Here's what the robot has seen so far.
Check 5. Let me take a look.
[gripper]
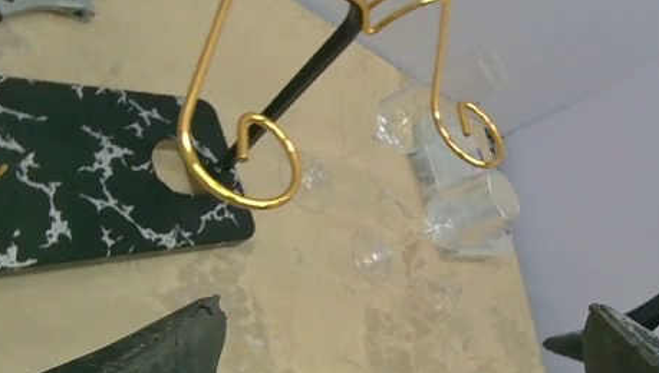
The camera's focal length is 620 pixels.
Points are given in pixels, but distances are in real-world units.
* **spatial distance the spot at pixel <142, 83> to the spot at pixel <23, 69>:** 9.9 cm.
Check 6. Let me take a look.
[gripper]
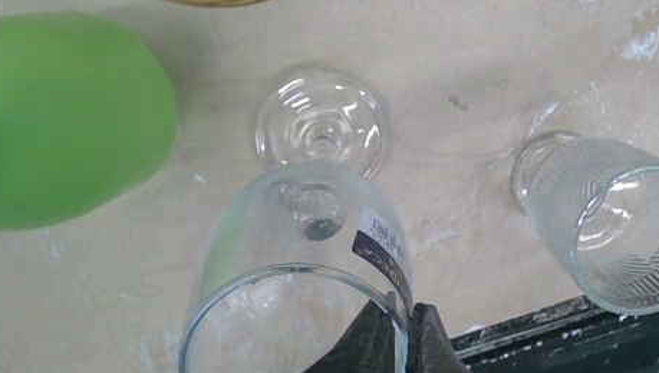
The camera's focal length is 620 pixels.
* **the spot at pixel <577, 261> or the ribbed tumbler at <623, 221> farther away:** The ribbed tumbler at <623, 221>.
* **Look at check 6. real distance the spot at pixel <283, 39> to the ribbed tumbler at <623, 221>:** 20.6 cm.
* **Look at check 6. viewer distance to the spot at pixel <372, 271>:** 14.3 cm.
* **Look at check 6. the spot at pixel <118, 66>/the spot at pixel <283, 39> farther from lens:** The spot at pixel <283, 39>.
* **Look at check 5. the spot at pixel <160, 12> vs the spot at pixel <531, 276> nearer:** The spot at pixel <160, 12>.
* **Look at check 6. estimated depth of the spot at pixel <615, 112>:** 33.9 cm.
